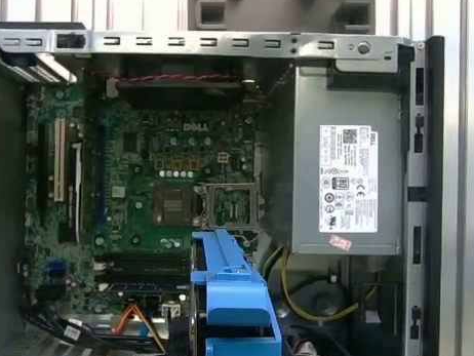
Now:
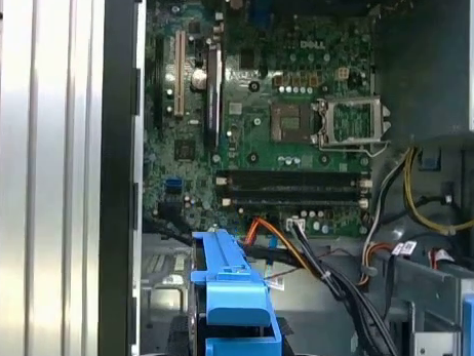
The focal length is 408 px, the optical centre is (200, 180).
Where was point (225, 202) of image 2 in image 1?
[101, 287]
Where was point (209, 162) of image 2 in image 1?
[93, 245]
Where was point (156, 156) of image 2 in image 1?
[41, 238]
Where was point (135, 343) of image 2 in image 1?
out of view
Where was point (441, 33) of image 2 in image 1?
[284, 142]
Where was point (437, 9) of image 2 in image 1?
[283, 117]
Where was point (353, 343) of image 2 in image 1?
out of view
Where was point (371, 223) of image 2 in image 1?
hidden
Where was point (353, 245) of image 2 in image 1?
hidden
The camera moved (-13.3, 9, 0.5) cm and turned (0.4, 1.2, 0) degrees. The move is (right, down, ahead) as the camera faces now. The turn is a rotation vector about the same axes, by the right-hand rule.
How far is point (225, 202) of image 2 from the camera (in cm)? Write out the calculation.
In image 1: (101, 287)
Lens distortion: small
Corrected for the turn = (101, 287) rotated by (-0.4, -1.2, 0) degrees = (92, 291)
Disparity in x = 92 - 225 = -133 px
Pixels from centre = 92 - 200 = -108 px
Depth = (focal length · move right - pixels from centre · move ahead) / disparity = (408 · (-13.3) - (-108) · 0.5) / (-133) = (-5426.4 - (-54)) / (-133) = -5372.4 / (-133) = 40.4 cm
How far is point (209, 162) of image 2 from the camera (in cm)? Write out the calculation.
In image 1: (93, 245)
Lens distortion: small
Corrected for the turn = (93, 245) rotated by (-0.4, -1.2, 0) degrees = (84, 248)
Disparity in x = 84 - 209 = -125 px
Pixels from centre = 84 - 200 = -116 px
Depth = (focal length · move right - pixels from centre · move ahead) / disparity = (408 · (-13.3) - (-116) · 0.5) / (-125) = (-5426.4 - (-58)) / (-125) = -5368.4 / (-125) = 42.9 cm
